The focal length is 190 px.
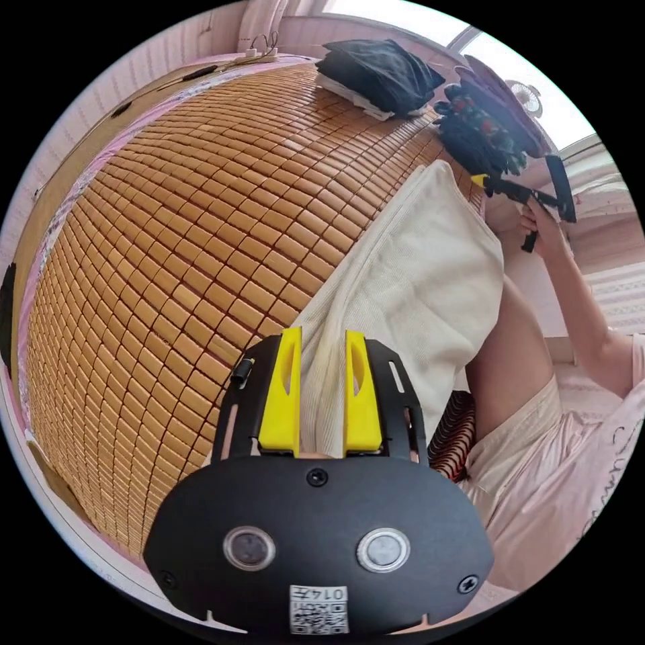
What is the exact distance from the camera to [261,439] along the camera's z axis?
6.1 cm

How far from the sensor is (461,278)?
25.3 centimetres

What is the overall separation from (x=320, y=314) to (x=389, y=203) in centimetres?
21.4

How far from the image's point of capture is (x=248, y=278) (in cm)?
21.3

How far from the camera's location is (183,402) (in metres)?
0.18

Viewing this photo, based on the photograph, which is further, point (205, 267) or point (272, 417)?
point (205, 267)

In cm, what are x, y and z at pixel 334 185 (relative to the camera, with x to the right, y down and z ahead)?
(1.4, -21.9, 24.0)

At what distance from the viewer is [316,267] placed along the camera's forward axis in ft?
0.75

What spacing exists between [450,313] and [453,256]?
0.319 feet

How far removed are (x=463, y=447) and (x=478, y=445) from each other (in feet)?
0.11

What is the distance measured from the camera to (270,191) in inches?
8.78

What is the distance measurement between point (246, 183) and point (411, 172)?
0.32m

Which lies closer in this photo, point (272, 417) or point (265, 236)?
point (272, 417)

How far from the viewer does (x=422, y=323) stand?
0.769 feet

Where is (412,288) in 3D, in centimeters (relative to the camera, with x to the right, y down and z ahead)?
(11.7, -5.5, 23.5)

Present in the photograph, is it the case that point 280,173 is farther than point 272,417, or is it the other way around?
point 280,173

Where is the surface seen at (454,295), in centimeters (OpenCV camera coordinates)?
(19.6, -5.2, 24.5)

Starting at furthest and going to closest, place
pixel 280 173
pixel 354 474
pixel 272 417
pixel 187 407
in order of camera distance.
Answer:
pixel 280 173 → pixel 187 407 → pixel 272 417 → pixel 354 474

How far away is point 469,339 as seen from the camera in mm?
242

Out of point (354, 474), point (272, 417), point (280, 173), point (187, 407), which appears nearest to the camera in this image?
point (354, 474)

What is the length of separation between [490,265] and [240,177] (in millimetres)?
460

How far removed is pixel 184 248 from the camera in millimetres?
197

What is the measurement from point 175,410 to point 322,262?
0.871 feet
